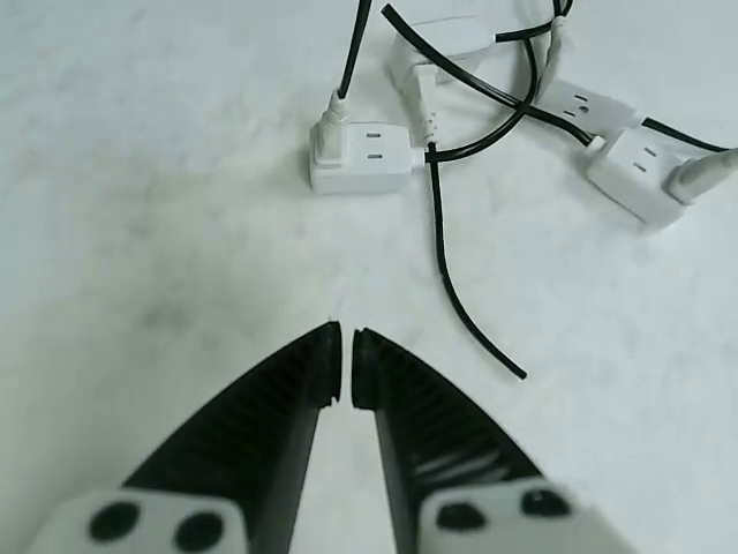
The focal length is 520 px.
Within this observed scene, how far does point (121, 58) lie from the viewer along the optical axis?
30.0cm

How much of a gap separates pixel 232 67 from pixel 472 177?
151 millimetres

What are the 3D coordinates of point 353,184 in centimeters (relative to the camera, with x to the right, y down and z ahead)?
(-0.5, -4.3, 26.3)

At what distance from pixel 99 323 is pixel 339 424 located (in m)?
0.115

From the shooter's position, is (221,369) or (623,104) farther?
(623,104)

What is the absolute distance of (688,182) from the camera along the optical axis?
0.794ft

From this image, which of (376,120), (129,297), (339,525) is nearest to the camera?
(339,525)

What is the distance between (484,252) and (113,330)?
0.575ft

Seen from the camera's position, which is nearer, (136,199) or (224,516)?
(224,516)

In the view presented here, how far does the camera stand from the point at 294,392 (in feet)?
0.354

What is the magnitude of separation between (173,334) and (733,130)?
316mm

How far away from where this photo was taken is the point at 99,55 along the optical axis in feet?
0.986

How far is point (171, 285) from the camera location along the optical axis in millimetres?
242

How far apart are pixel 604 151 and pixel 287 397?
22.4 cm

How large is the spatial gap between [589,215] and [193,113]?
0.709 feet

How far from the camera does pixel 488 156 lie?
279 millimetres

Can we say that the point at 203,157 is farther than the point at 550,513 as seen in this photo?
Yes

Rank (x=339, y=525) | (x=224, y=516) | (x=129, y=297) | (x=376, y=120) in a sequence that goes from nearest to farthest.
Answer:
(x=224, y=516) → (x=339, y=525) → (x=129, y=297) → (x=376, y=120)

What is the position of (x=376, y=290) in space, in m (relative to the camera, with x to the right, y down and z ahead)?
(0.006, 0.010, 0.246)

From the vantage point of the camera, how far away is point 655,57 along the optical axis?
1.028ft

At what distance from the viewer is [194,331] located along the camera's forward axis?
0.234 metres

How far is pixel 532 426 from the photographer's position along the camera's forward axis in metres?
0.225

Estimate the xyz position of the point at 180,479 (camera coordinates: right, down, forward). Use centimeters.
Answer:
(-2.8, 3.3, 8.2)
